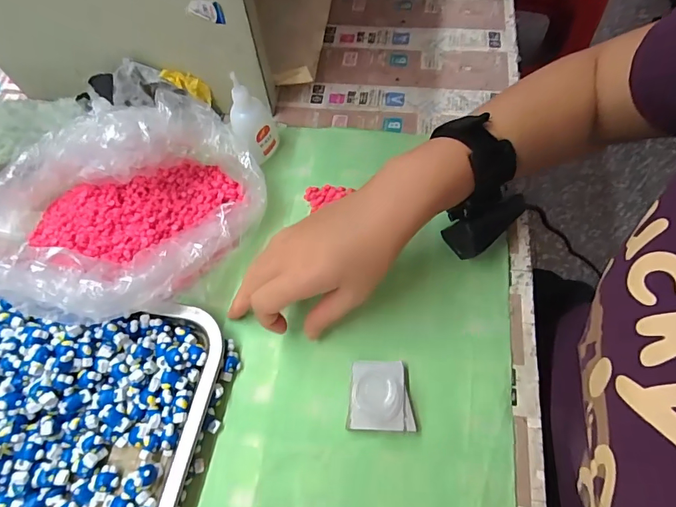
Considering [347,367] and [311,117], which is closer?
[347,367]

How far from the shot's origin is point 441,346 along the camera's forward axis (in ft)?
1.113

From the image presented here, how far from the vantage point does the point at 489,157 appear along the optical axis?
1.004ft

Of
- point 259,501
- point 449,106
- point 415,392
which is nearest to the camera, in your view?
point 259,501

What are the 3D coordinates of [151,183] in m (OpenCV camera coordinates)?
(-0.174, -0.065, 0.395)

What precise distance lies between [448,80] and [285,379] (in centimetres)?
34.5

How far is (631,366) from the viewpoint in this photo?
19.8 cm

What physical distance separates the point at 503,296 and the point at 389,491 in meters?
0.174

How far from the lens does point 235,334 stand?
1.157ft

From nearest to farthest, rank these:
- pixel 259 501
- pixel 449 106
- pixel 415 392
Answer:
pixel 259 501 < pixel 415 392 < pixel 449 106

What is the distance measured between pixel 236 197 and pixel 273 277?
0.130 meters

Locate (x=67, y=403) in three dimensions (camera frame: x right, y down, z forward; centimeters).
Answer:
(-20.2, 11.1, 31.6)

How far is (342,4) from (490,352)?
0.434m

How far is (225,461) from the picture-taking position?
31.1 cm

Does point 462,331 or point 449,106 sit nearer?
point 462,331

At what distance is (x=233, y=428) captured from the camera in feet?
1.050

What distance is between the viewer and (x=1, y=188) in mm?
374

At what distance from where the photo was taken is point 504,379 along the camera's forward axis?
0.324 meters

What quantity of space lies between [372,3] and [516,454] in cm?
49.6

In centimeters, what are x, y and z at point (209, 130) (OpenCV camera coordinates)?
(-11.5, -11.0, 37.9)

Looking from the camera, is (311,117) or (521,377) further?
(311,117)

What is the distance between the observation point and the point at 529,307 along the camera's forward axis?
0.345 meters

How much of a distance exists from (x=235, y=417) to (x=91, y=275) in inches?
5.83
